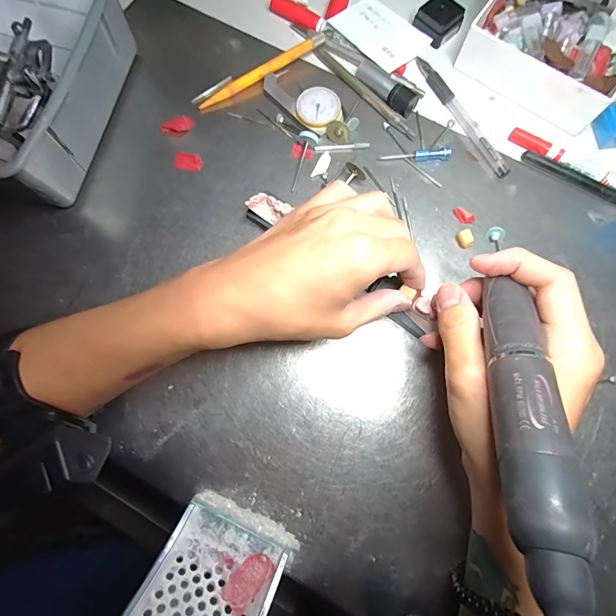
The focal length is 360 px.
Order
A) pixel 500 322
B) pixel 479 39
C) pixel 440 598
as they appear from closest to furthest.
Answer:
pixel 500 322 → pixel 440 598 → pixel 479 39

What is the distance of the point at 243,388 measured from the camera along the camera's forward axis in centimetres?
26.4

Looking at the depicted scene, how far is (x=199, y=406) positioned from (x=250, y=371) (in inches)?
1.74

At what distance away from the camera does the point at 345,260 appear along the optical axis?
0.180 m

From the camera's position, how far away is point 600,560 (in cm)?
24.3

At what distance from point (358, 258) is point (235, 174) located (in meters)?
0.174

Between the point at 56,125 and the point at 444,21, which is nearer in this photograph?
the point at 56,125

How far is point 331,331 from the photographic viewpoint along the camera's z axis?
205 millimetres

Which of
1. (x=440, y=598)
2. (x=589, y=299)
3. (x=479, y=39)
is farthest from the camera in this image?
(x=479, y=39)

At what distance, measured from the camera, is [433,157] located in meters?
0.302

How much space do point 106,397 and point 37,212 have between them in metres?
0.180

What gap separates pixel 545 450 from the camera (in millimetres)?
134

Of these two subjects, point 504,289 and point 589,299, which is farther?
point 589,299

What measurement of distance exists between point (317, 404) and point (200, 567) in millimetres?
124

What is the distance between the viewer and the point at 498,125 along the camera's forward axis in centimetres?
31.6

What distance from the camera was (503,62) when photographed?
1.011 ft

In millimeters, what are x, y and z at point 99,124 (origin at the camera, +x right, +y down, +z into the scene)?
(-172, -152, 299)

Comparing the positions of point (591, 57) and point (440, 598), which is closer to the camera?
point (440, 598)

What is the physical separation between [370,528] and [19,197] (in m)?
0.373

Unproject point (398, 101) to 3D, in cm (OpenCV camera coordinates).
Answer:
(7.7, -17.5, 30.6)

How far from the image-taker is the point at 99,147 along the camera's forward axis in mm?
308

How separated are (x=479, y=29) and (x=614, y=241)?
0.206 meters

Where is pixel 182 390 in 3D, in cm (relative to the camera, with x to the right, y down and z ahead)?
(-9.2, 6.1, 26.5)
